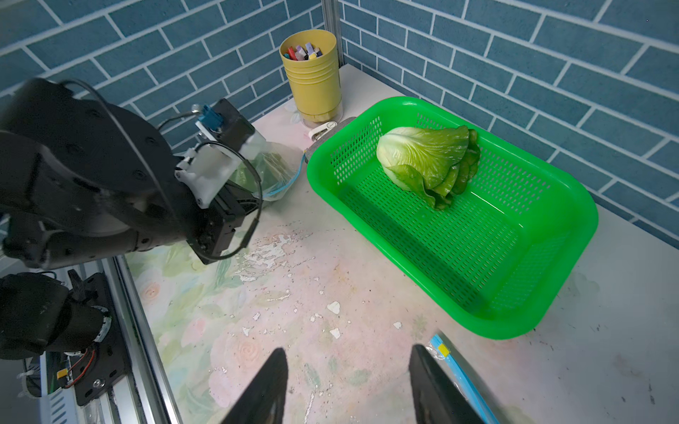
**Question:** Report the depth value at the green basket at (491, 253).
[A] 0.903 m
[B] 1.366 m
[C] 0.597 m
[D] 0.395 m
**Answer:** [D]

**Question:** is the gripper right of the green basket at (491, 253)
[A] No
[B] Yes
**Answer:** [A]

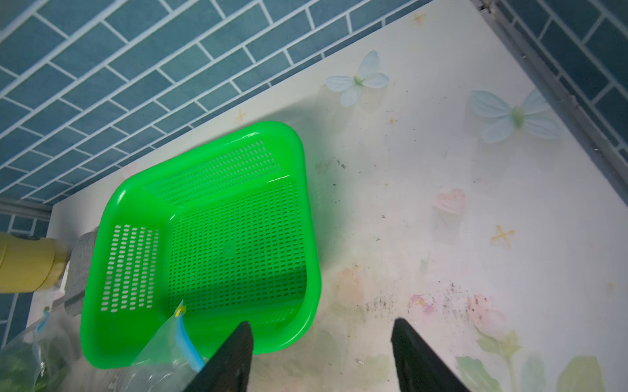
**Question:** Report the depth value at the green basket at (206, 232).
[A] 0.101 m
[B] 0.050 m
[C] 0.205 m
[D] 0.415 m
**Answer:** [D]

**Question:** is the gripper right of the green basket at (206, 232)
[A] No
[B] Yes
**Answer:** [B]

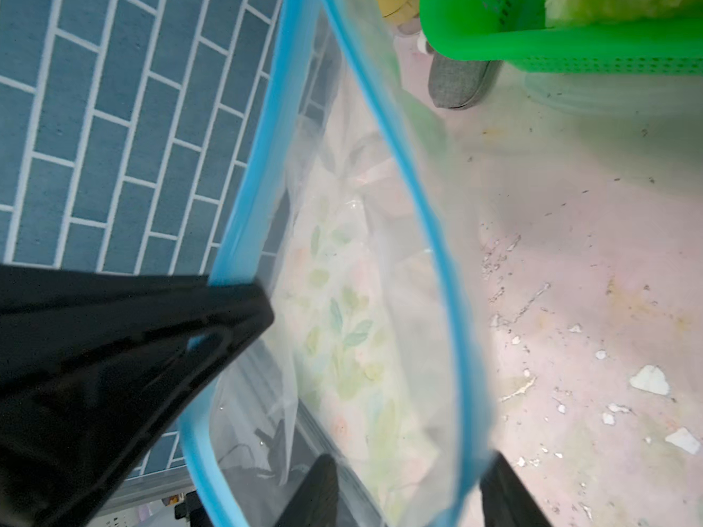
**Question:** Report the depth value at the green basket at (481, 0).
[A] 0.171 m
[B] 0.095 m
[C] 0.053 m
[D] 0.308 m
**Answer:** [D]

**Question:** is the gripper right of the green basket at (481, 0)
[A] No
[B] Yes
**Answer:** [A]

